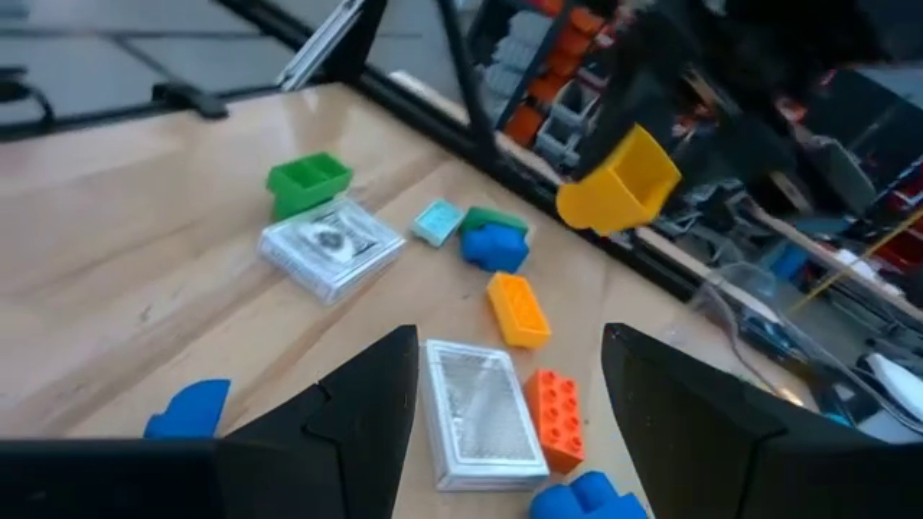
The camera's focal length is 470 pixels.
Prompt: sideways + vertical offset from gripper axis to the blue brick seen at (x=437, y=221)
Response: left 3.6 cm, then down 6.3 cm

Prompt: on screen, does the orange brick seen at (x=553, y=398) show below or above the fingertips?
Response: below

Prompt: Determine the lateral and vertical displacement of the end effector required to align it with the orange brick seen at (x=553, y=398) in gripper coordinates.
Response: right 4.9 cm, then down 14.1 cm

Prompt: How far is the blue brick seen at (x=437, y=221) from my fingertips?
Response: 33.8 cm

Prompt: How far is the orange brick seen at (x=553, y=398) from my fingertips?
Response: 22.2 cm

